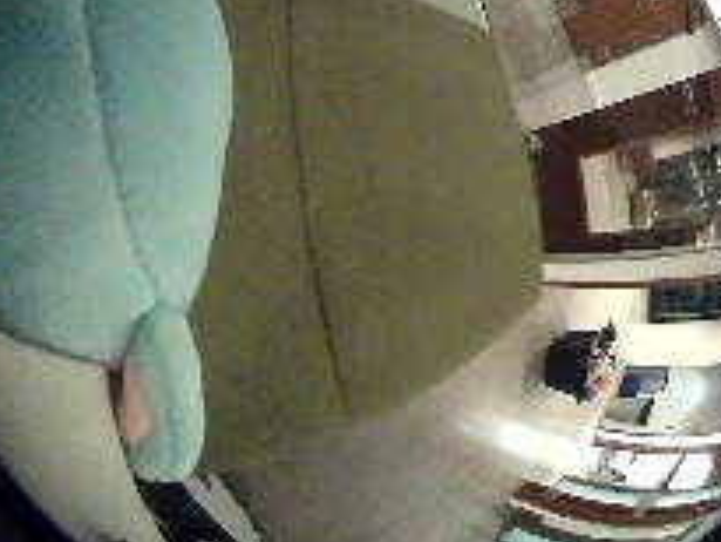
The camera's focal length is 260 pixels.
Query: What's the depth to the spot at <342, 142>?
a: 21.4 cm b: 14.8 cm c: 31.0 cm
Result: c
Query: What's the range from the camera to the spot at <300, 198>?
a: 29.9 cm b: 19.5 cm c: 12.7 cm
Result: a
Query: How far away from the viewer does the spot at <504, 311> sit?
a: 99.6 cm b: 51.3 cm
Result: b
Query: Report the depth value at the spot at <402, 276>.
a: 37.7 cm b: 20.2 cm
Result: a
